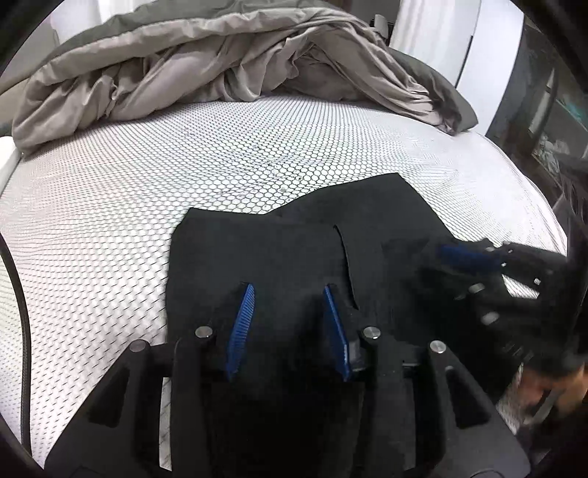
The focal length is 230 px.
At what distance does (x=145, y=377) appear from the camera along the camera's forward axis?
0.164ft

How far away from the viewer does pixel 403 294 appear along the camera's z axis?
13.8 cm

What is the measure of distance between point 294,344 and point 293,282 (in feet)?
0.135

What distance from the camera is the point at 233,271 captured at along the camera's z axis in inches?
5.71

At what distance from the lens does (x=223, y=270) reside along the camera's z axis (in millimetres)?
146

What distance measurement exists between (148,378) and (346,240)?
145mm

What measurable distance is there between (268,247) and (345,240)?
0.182 feet

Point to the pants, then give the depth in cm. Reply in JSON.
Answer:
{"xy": [294, 254], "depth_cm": 15.2}

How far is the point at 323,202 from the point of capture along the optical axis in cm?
18.6

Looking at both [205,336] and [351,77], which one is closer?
[205,336]

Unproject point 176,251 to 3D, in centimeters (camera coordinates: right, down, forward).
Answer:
(-8.3, 1.2, 15.2)

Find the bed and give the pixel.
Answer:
(129,206)

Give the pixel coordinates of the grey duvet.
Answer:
[221, 63]

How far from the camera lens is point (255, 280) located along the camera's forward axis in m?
0.140

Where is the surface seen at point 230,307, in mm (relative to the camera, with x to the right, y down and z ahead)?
(-24, 30, 88)

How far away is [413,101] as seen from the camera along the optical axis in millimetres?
503

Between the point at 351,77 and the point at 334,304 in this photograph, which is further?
the point at 351,77

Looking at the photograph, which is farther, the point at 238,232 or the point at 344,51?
the point at 344,51

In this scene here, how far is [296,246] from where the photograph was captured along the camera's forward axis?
0.155 m

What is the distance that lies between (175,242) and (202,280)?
4.2cm
